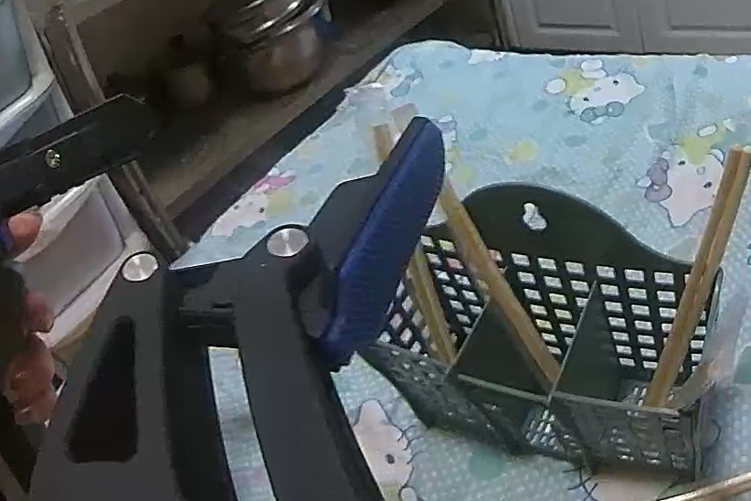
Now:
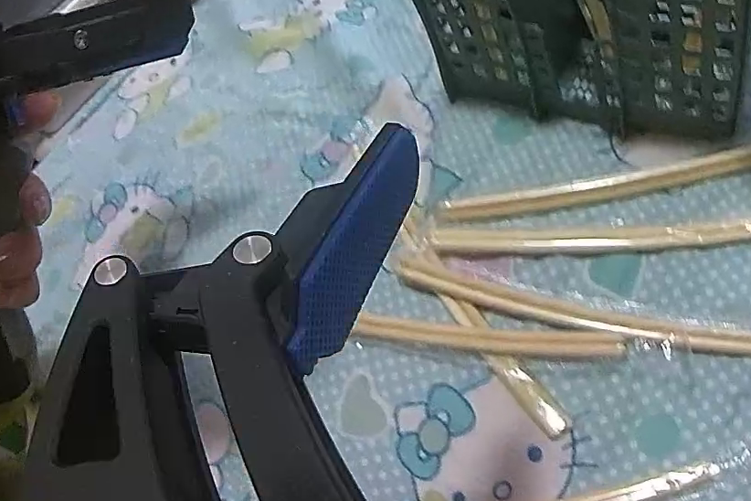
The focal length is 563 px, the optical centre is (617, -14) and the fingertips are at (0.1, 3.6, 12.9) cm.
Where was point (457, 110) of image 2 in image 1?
[433, 436]
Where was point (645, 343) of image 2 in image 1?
out of view
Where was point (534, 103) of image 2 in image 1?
[504, 444]
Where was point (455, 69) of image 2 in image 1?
[427, 408]
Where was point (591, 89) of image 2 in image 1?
[555, 438]
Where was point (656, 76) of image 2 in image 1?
[614, 447]
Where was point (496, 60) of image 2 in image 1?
[463, 415]
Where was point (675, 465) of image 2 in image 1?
out of view
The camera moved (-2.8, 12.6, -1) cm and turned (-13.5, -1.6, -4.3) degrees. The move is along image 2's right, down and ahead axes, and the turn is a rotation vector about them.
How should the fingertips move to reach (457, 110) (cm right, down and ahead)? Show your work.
Same point in image 1: (433, 436)
Lens distortion: too large to triangulate
Estimated depth ≈ 30.5 cm
Right of the camera ≈ -9.1 cm
Down from the camera ≈ 7.0 cm
Offset = (right, down, depth) - fingertips = (-9.1, 7.0, 30.5) - (0.1, 3.6, 12.9) = (-9.2, 3.4, 17.6) cm
Between the fingers? no
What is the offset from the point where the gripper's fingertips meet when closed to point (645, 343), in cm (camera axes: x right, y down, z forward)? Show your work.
Same point in image 1: out of view, so can't triangulate
Estimated depth ≈ 19.0 cm
Right of the camera ≈ 1.1 cm
Down from the camera ≈ 14.1 cm
Offset = (right, down, depth) - fingertips = (1.1, 14.1, 19.0) - (0.1, 3.6, 12.9) = (1.0, 10.5, 6.1) cm
Between the fingers? no
